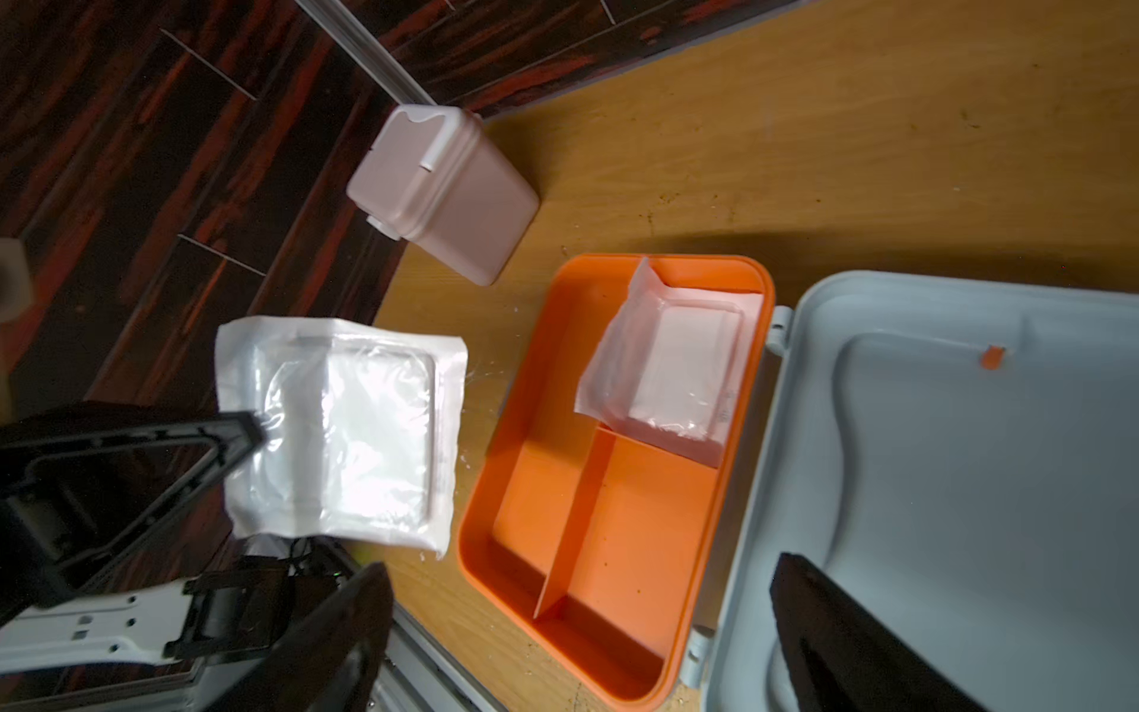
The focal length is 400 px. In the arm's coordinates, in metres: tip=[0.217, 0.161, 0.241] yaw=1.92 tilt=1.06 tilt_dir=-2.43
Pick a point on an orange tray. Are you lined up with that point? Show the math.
Orange tray: pixel (591, 517)
Where the gripper would land if lowered vertically: (712, 580)
Gap right in the image ≈ -0.074 m
Gap up in the image ≈ 0.031 m
Image right, in the arm's axes = (cos(yaw), sin(yaw)) = (cos(1.92), sin(1.92)) = (-0.342, 0.940)
Image up, in the arm's axes = (-sin(yaw), cos(yaw)) = (-0.940, -0.342)
Move = gap right · image right + gap up · image up = -0.074 · (-0.342, 0.940) + 0.031 · (-0.940, -0.342) = (-0.004, -0.080) m
Goal = tip + move = (0.217, 0.161) + (-0.004, -0.080) = (0.213, 0.081) m
Distance to move = √((-0.004)² + (-0.080)²) = 0.080 m
Lined up (within 0.02 m)? 0.080 ≥ 0.02, so no
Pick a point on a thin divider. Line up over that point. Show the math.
Thin divider: pixel (555, 587)
Where the gripper would land if lowered vertically: (712, 580)
Gap right in the image ≈ -0.093 m
Gap up in the image ≈ -0.003 m
Image right, in the arm's axes = (cos(yaw), sin(yaw)) = (cos(1.92), sin(1.92)) = (-0.342, 0.940)
Image up, in the arm's axes = (-sin(yaw), cos(yaw)) = (-0.940, -0.342)
Move = gap right · image right + gap up · image up = -0.093 · (-0.342, 0.940) + (-0.003) · (-0.940, -0.342) = (0.035, -0.086) m
Goal = tip + move = (0.217, 0.161) + (0.035, -0.086) = (0.252, 0.075) m
Distance to move = √(0.035² + (-0.086)²) = 0.093 m
Lined up before moving (within 0.02 m)? 0.093 ≥ 0.02, so no
